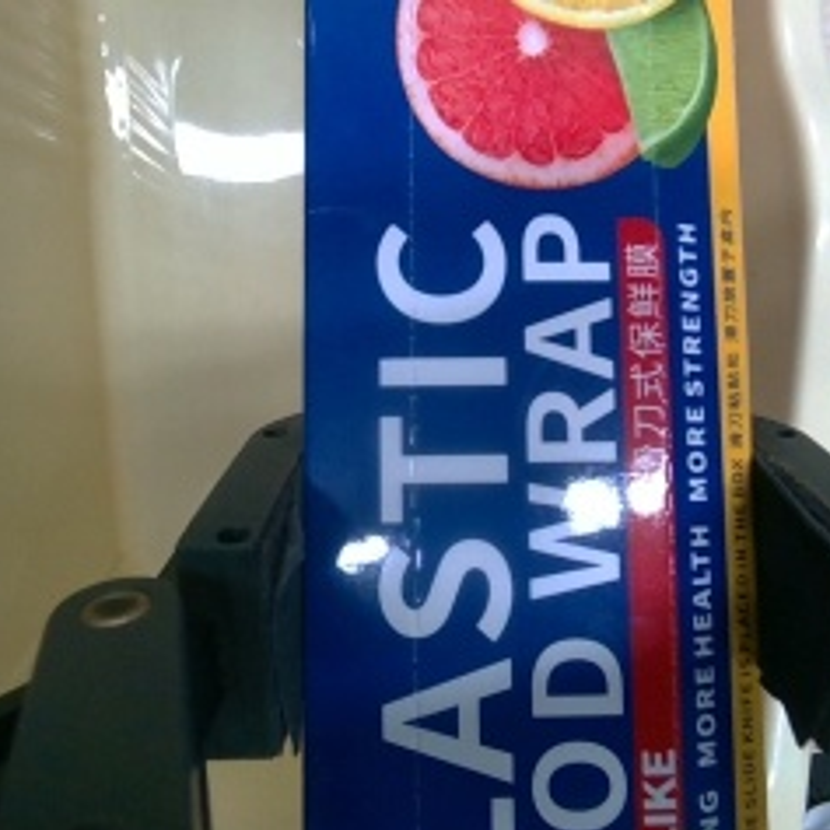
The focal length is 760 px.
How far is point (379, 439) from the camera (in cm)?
8.4
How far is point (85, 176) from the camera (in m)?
0.232
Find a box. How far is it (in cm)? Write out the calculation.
Pixel: (516, 422)
Edge pixels: (306, 420), (751, 420)
Apparent size = 751 - 306 = 445 px
True size: about 5.0 cm
Distance = focal length * true size / apparent size = 760 * 5.0 / 445 = 8.5 cm
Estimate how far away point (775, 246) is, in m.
0.126
